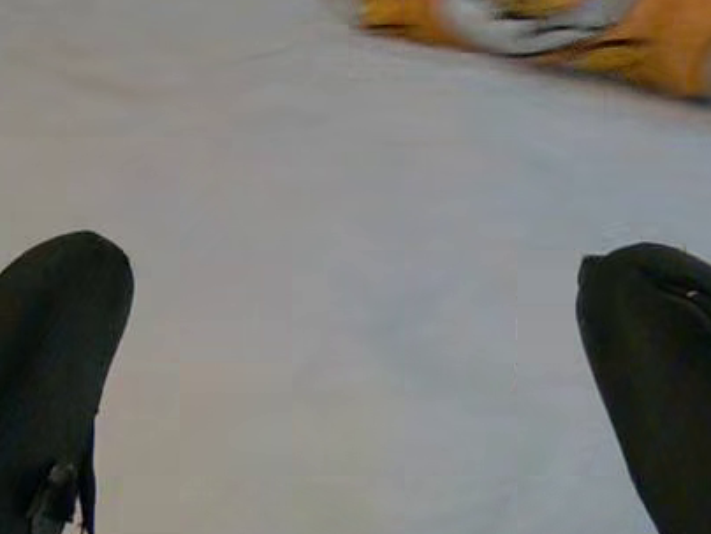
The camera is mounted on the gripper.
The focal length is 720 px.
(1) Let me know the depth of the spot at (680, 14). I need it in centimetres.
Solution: 57.4 cm
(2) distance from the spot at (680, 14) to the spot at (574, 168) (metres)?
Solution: 0.171 m
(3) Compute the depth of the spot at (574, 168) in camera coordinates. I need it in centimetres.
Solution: 52.0 cm
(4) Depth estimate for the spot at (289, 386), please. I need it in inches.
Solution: 14.4 in
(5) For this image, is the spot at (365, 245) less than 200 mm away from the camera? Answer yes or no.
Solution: no
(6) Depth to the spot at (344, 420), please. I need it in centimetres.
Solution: 35.1 cm
